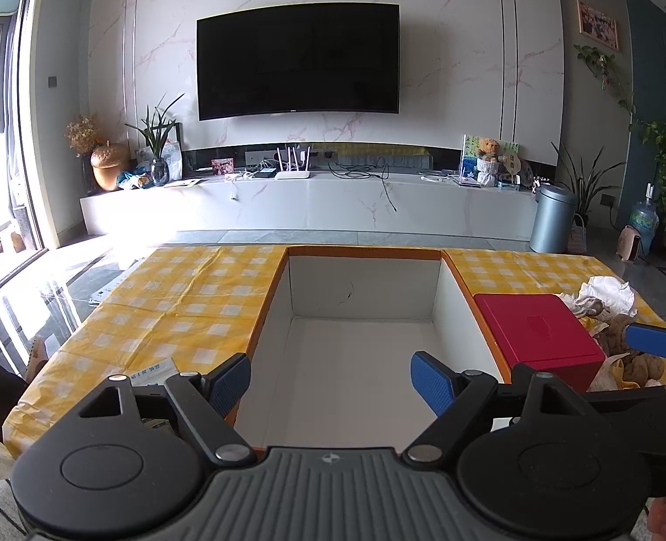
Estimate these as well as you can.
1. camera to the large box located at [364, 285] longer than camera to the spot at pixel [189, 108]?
nope
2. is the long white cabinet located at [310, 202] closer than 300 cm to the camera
yep
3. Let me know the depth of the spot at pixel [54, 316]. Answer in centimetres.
113.4
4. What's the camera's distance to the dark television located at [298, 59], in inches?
61.6
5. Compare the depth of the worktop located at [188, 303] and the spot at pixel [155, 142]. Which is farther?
spot at pixel [155, 142]
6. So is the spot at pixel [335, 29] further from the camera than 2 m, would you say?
nope
